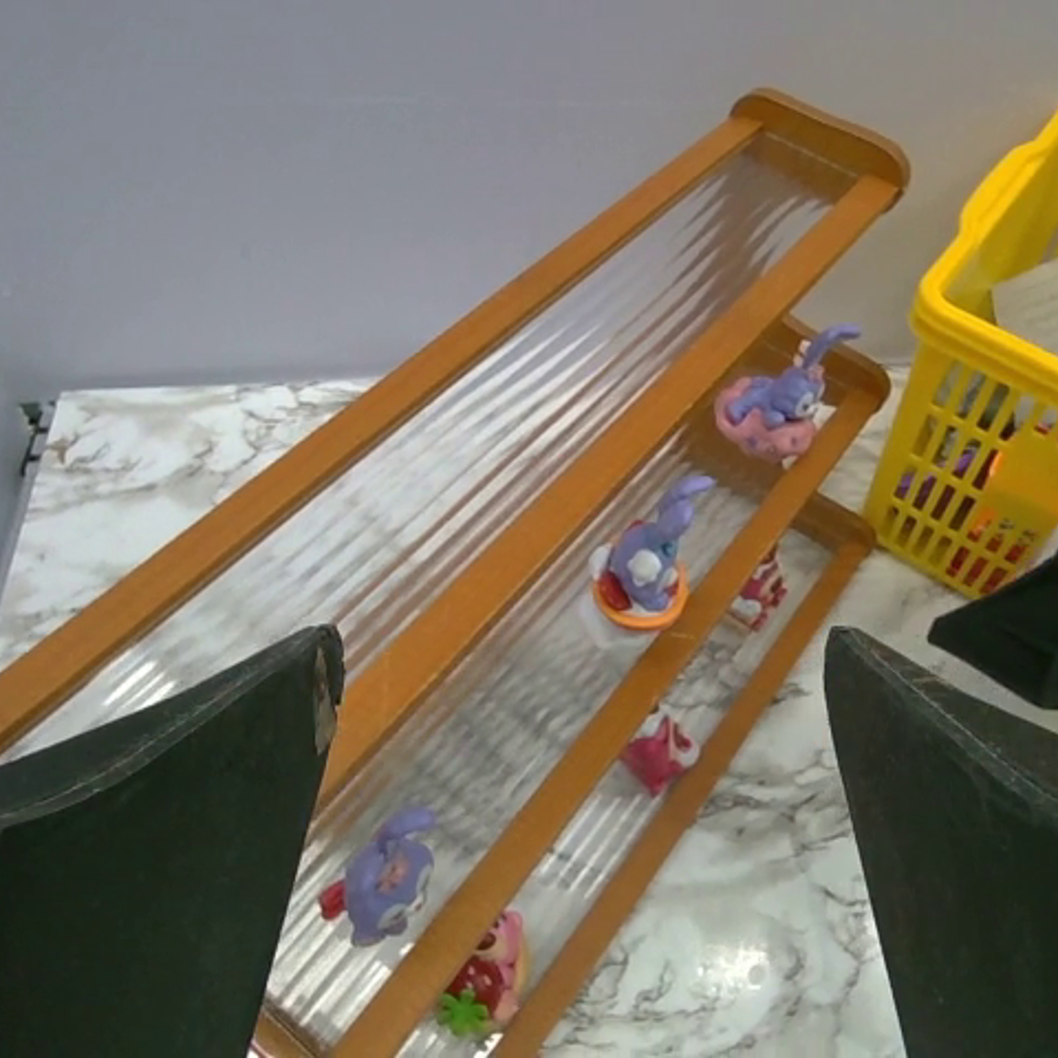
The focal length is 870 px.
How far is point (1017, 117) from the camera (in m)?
0.656
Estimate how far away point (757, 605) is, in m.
0.588
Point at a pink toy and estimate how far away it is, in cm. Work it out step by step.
Pixel: (662, 750)
Edge pixels: (635, 775), (682, 729)
Size in pixels = sqrt((682 - 635)^2 + (775 - 729)^2) = 66 px
True size ≈ 4.0 cm
Depth = focal length * true size / size in pixels = 870 * 4.0 / 66 = 52.7 cm
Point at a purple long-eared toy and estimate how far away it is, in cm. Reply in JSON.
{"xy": [642, 560], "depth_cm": 38.2}
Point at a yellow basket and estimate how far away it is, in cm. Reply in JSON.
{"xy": [1010, 439], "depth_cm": 53.1}
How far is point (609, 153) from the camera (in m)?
0.624
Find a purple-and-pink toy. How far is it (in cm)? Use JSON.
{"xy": [382, 882], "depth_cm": 31.0}
